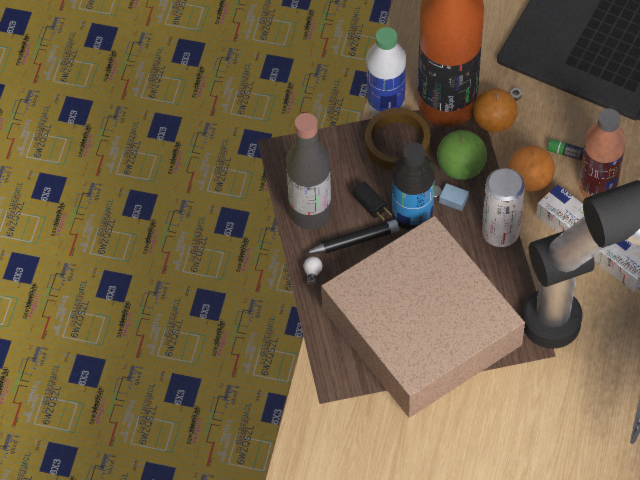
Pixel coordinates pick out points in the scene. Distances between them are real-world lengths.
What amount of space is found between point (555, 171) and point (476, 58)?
21.0cm

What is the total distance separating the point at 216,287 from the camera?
3.949 meters

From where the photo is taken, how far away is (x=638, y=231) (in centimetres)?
249.9

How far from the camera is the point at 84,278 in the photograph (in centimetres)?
396.4

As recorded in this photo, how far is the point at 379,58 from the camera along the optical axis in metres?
3.047

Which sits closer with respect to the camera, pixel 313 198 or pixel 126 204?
pixel 313 198

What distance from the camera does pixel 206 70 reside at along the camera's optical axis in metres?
4.191

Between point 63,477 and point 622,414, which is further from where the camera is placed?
point 63,477

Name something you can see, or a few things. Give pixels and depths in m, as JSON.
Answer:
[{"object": "box", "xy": [422, 316], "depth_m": 2.913}]

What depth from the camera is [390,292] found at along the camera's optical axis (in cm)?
293.2

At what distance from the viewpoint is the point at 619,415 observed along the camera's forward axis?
9.540 ft

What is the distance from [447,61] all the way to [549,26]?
0.279m

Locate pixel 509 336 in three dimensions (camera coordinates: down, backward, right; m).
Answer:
(0.130, -2.910, 0.256)

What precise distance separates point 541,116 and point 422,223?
0.292 metres

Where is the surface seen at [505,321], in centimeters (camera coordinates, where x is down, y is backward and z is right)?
(11.0, -290.6, 25.0)

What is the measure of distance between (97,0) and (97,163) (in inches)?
15.06

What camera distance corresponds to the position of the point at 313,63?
4.194m

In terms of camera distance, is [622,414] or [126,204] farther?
[126,204]
